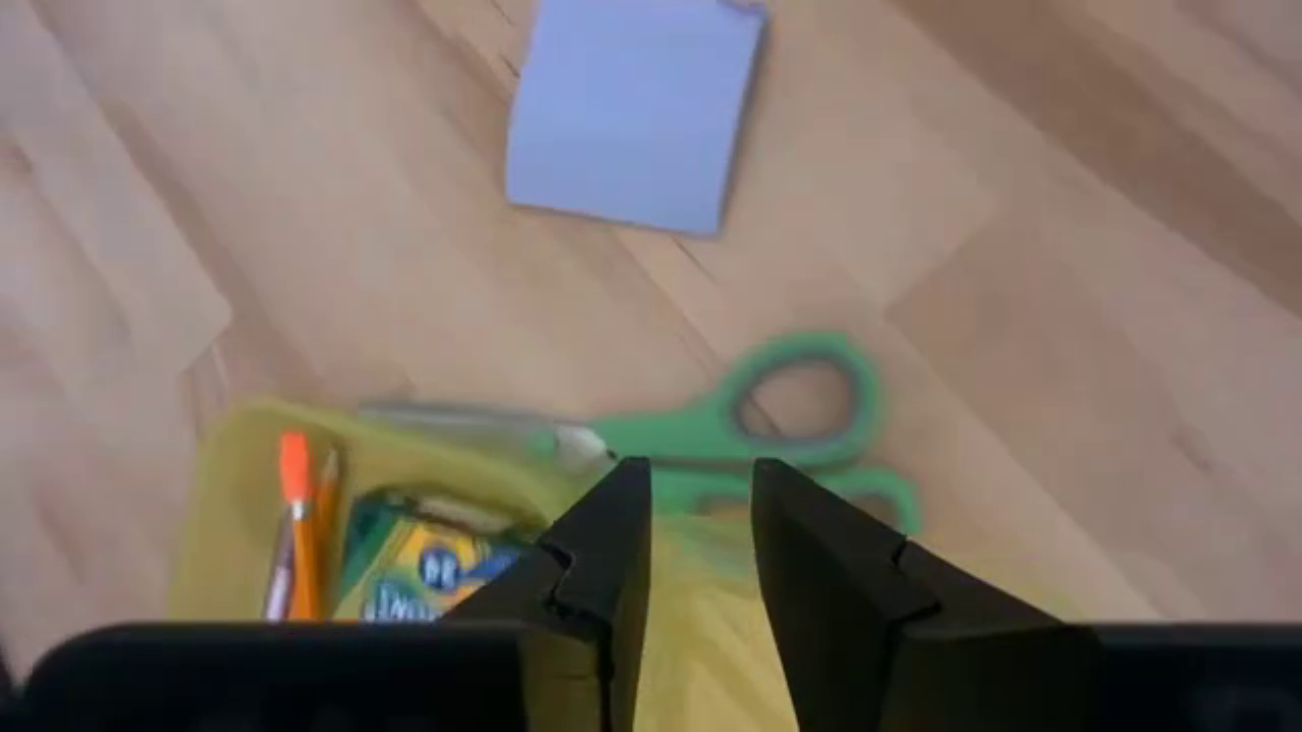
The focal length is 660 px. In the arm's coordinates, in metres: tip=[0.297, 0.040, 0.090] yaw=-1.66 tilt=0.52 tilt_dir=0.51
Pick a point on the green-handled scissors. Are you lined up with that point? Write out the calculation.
Green-handled scissors: pixel (763, 425)
Going straight down, the gripper lands at: (779, 452)
Gap right in the picture ≈ -0.005 m
Gap up in the picture ≈ 0.008 m
Picture right, in the arm's axes = (cos(yaw), sin(yaw)) = (cos(-1.66), sin(-1.66)) = (-0.089, -0.996)
Picture up, in the arm's axes = (-sin(yaw), cos(yaw)) = (0.996, -0.089)
Move = gap right × picture right + gap up × picture up = -0.005 × (-0.089, -0.996) + 0.008 × (0.996, -0.089) = (0.008, 0.004) m
Goal = tip + move = (0.297, 0.040) + (0.008, 0.004) = (0.305, 0.044) m
Length of the move = √(0.008² + 0.004²) = 0.009 m
Lined up (within 0.02 m)? 0.009 < 0.02, so yes
